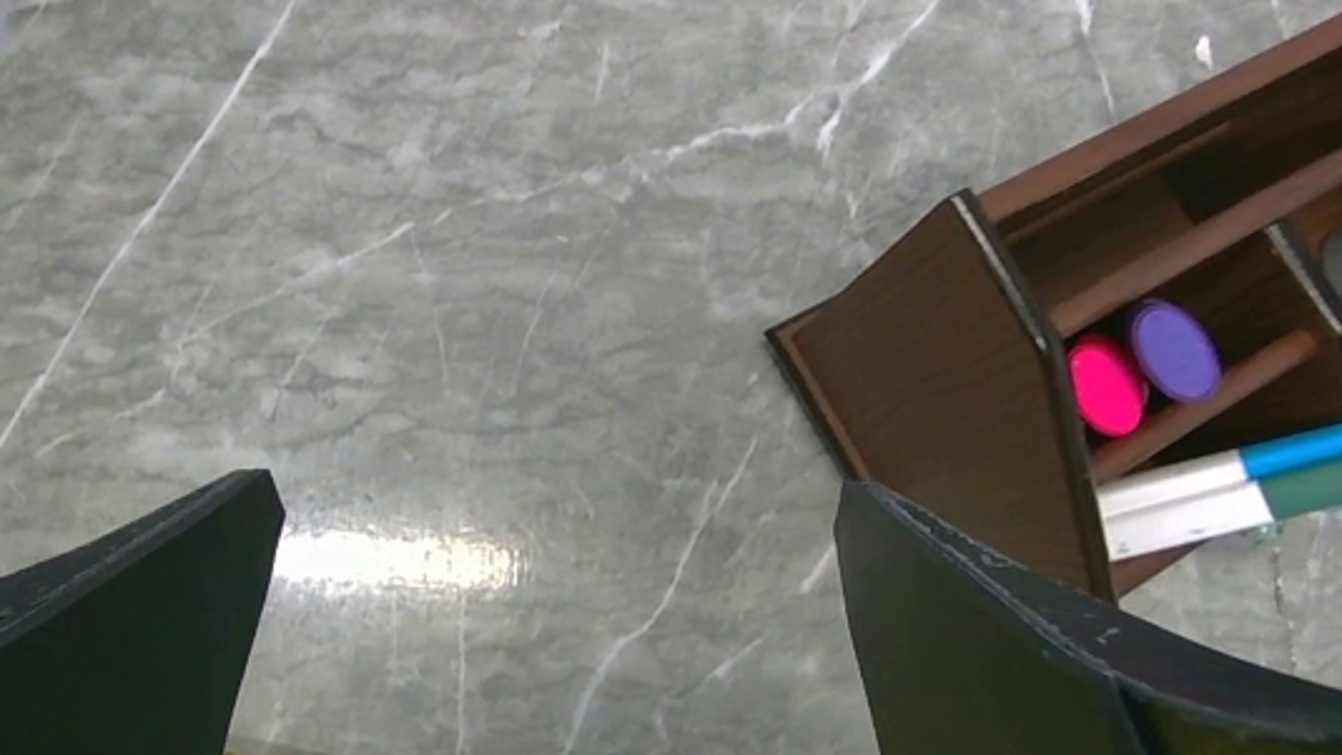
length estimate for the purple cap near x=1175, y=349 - 2.7 centimeters
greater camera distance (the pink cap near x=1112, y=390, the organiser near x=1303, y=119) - the organiser
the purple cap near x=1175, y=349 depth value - 24.2 centimeters
